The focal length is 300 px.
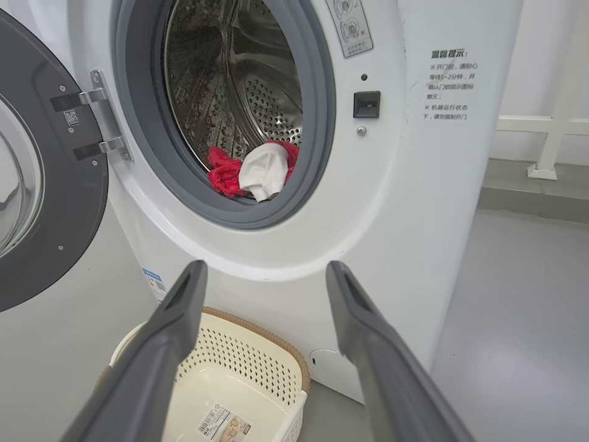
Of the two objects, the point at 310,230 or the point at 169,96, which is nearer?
the point at 310,230

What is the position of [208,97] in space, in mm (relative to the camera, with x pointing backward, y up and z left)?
(-686, 279, 198)

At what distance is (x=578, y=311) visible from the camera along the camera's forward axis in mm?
642

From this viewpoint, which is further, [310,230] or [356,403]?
[356,403]

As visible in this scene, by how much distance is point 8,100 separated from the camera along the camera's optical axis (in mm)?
343

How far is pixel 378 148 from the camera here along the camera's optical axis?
0.284 m

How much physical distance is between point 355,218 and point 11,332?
928 millimetres

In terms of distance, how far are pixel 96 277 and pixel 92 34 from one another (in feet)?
2.378

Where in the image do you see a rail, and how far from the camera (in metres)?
(570, 128), 0.940 metres

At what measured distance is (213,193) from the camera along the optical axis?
19.04 inches

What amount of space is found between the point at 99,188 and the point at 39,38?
212 millimetres

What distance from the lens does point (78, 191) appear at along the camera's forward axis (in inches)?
16.91

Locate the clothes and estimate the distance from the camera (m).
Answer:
[258, 172], 0.463 m

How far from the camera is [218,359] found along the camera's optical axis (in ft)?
1.793

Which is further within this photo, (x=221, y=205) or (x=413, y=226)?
(x=221, y=205)

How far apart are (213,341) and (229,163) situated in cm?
32.4

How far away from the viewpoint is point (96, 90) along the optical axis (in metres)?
0.423

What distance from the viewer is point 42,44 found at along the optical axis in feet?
1.197

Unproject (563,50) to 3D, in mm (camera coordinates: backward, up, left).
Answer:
(-906, 462, -725)
